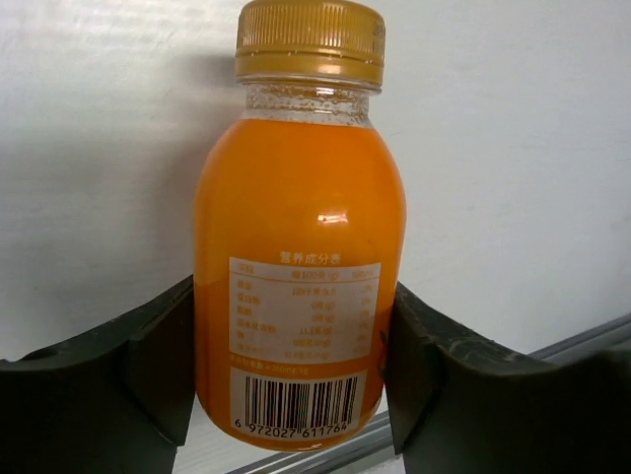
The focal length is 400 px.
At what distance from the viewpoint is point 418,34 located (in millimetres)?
179

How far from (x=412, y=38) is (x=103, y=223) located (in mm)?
151

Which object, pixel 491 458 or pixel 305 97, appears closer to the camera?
pixel 491 458

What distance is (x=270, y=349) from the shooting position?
0.099 m

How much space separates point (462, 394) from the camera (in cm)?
6.5

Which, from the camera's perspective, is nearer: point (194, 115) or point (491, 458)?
point (491, 458)

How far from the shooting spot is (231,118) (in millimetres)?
152

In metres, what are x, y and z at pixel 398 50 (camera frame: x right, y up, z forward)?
(0.037, 0.083, 0.177)

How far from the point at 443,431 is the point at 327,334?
35 mm

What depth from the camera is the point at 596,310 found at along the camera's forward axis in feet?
1.181

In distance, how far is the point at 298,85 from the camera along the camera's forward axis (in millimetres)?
96

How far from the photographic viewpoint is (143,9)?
0.127 metres

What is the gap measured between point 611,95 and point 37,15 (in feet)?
1.036

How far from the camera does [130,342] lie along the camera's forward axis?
3.19 inches

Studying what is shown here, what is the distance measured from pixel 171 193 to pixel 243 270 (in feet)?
0.230

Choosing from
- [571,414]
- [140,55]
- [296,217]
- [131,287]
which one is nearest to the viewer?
[571,414]

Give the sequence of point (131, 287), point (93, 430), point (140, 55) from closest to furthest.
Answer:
point (93, 430) < point (140, 55) < point (131, 287)

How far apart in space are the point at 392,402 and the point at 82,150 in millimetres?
129

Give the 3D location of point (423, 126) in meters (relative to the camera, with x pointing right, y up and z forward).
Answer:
(0.053, 0.055, 0.198)

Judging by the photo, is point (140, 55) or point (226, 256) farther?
point (140, 55)

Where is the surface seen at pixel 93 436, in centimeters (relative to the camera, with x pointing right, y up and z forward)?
(-3.9, -3.5, 6.8)

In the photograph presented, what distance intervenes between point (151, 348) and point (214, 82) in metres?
0.099

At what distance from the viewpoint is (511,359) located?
2.79 inches
